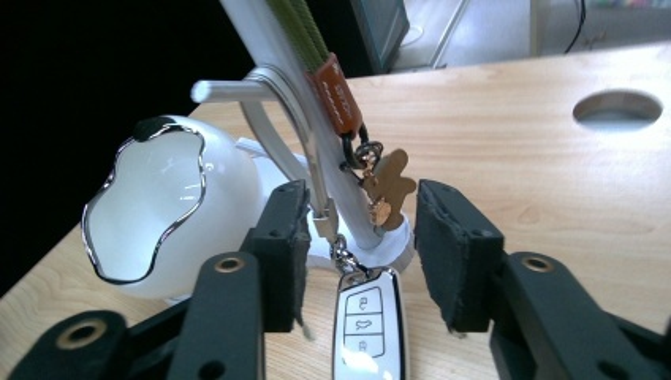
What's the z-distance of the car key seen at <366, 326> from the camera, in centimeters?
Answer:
About 17.9 centimeters
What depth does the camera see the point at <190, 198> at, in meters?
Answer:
About 0.295 meters
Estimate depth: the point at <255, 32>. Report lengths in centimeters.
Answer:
About 13.5 centimeters
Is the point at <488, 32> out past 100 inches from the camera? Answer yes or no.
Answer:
No
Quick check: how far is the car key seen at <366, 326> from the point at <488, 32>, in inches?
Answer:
About 71.6 inches
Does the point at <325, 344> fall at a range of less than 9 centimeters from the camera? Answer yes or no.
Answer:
No
